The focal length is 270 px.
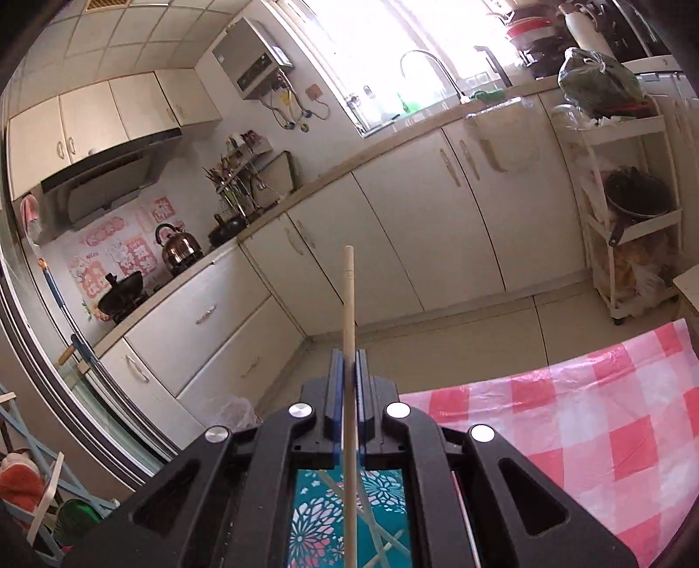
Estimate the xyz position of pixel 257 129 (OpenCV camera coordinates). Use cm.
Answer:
(-61.1, -107.8, 145.9)

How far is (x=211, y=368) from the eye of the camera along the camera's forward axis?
41.44 inches

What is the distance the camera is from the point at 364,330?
54.15 inches

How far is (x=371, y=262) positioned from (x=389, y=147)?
0.48 meters

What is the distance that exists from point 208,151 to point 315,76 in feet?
3.31

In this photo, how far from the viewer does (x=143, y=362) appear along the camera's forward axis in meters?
0.81

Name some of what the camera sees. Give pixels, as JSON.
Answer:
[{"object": "single chopstick", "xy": [348, 297]}]

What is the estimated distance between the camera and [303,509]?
139 mm

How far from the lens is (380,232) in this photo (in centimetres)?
102.7

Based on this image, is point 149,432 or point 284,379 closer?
point 149,432

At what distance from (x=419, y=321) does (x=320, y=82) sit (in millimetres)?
1416

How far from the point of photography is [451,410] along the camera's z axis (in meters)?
0.30

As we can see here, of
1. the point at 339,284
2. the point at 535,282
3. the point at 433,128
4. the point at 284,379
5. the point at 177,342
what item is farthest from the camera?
the point at 284,379

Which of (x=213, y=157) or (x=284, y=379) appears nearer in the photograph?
(x=284, y=379)

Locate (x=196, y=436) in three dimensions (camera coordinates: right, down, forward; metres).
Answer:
(-0.648, 0.608, 0.885)

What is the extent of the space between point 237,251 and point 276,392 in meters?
0.77

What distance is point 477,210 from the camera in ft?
2.70

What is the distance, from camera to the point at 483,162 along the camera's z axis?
720mm
